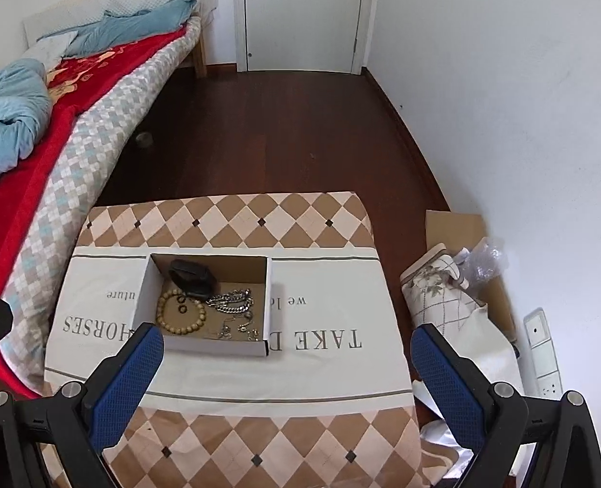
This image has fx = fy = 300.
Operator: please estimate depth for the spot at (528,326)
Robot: Close to 63.8 cm.
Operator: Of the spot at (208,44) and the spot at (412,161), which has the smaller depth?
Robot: The spot at (412,161), by the look of it.
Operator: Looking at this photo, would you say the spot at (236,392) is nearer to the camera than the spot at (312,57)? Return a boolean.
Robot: True
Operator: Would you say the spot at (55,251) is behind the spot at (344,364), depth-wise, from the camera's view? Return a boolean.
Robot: True
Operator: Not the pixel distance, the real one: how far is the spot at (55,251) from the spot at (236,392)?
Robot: About 48.2 cm.
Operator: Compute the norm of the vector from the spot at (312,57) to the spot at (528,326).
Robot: Roughly 213.6 cm.
